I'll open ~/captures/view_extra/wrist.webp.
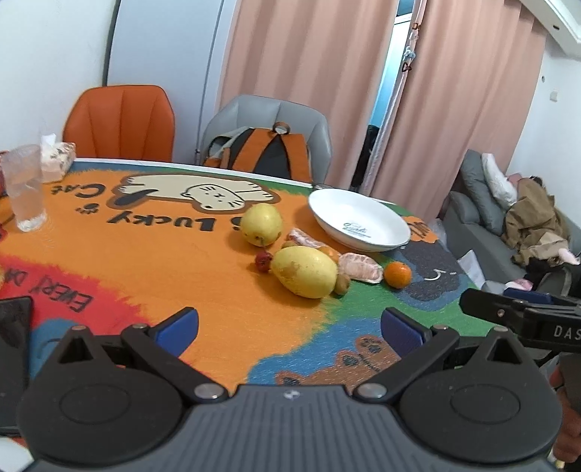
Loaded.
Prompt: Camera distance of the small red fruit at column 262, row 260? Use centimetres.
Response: 36 cm

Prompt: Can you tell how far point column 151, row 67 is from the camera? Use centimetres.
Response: 93 cm

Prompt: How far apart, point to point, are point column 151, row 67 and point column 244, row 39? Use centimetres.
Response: 65 cm

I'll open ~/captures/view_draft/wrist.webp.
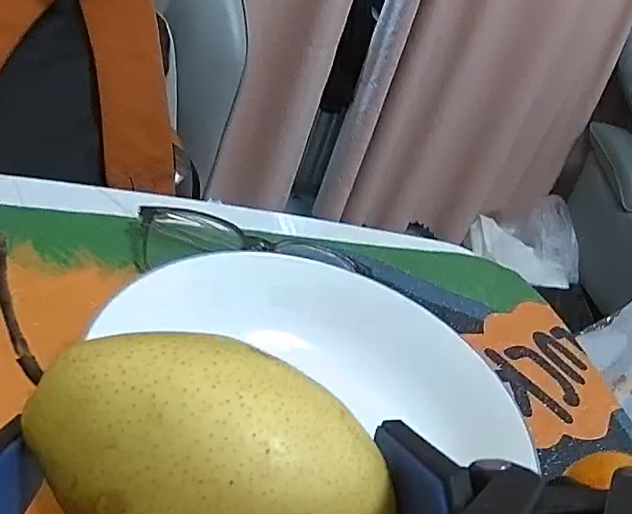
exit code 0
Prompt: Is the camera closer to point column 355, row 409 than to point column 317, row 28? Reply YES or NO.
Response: YES

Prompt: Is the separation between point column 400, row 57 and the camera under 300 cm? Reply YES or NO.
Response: YES

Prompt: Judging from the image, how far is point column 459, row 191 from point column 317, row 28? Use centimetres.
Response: 70 cm

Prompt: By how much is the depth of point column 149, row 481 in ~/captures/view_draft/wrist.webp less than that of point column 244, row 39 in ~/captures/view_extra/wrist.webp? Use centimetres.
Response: 120 cm

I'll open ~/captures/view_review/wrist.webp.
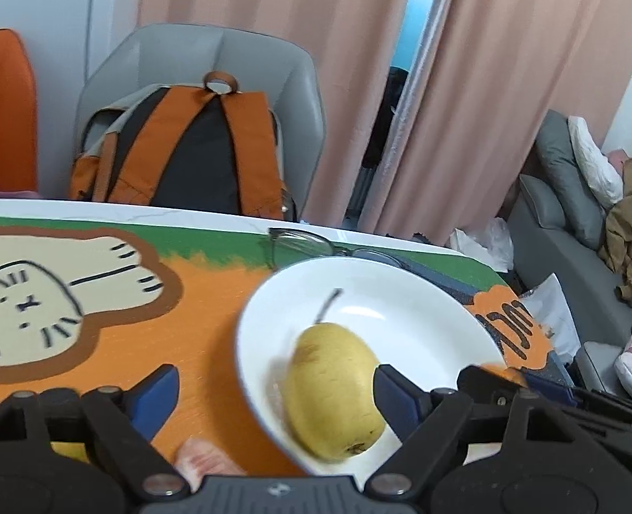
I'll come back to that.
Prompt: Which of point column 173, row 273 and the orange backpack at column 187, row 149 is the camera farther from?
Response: the orange backpack at column 187, row 149

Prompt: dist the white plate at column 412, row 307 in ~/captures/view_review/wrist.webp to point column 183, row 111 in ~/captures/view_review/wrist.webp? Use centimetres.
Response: 49 cm

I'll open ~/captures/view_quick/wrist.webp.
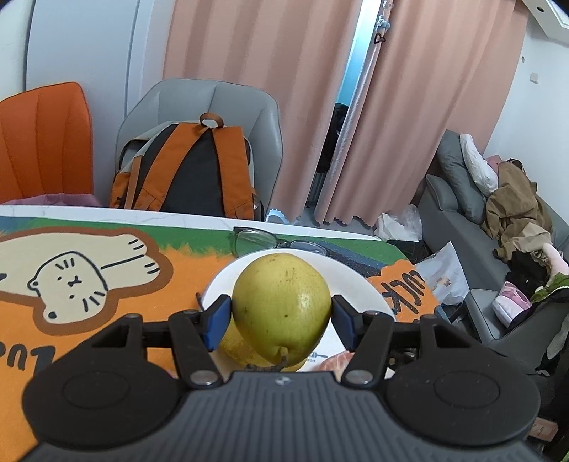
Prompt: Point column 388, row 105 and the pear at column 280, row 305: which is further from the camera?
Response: point column 388, row 105

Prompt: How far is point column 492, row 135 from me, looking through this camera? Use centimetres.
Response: 169 cm

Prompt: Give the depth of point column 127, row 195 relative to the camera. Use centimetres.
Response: 53 cm

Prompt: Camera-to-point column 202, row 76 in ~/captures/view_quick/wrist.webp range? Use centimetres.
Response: 110 cm

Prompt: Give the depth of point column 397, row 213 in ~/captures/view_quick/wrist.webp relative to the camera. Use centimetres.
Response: 195 cm

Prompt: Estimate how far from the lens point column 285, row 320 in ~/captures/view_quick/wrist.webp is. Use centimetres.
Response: 12 cm

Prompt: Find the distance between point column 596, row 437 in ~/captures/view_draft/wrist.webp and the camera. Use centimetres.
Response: 38 cm

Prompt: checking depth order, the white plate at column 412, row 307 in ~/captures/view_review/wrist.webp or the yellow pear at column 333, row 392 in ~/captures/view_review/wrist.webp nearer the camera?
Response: the yellow pear

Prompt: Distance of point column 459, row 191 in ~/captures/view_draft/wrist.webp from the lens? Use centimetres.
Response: 194 cm

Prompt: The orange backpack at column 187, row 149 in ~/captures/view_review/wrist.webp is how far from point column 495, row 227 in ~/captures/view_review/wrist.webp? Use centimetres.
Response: 174 cm

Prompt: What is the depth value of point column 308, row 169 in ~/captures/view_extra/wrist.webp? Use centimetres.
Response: 90 cm

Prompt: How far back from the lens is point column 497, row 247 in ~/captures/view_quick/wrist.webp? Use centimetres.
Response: 135 cm

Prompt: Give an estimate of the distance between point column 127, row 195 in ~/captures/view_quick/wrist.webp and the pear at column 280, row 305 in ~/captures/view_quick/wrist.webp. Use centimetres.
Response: 55 cm

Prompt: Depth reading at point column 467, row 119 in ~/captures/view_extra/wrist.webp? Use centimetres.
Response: 168 cm

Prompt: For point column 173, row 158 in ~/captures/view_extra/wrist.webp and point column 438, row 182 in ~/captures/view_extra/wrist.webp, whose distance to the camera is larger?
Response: point column 438, row 182 in ~/captures/view_extra/wrist.webp

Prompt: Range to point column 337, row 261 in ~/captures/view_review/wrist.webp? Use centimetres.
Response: 31 cm

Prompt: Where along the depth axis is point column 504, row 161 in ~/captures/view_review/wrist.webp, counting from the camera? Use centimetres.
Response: 175 cm

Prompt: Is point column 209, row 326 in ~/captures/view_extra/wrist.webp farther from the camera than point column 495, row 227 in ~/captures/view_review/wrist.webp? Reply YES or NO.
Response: NO

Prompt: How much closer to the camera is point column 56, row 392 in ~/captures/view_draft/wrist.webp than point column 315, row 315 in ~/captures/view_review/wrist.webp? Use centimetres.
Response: 18 cm

